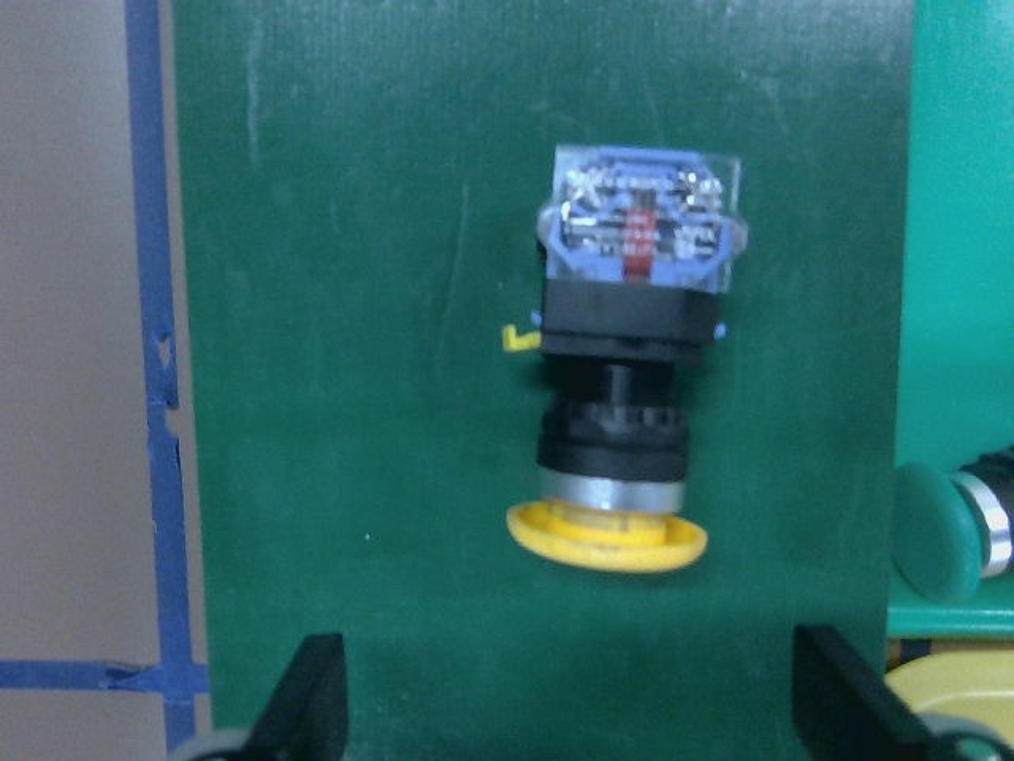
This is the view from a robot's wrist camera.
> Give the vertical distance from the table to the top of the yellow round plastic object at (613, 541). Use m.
Roughly 0.024 m
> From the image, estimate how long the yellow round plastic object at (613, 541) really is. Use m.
Roughly 0.039 m
